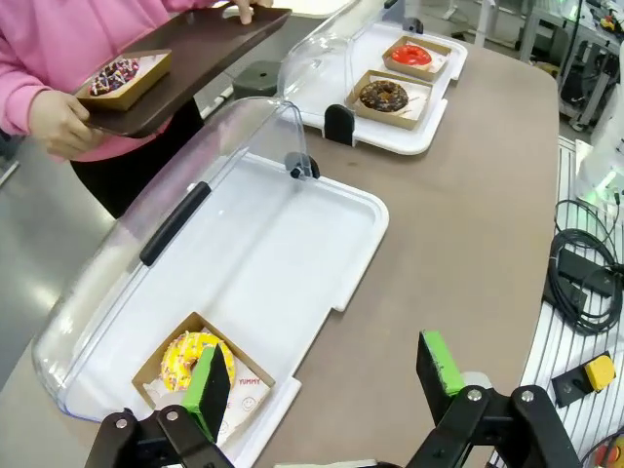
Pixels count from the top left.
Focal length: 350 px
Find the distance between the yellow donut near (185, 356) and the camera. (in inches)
15.4 in

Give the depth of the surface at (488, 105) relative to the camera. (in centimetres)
64.6 cm

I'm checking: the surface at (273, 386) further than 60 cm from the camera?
no

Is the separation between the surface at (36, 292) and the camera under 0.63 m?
no

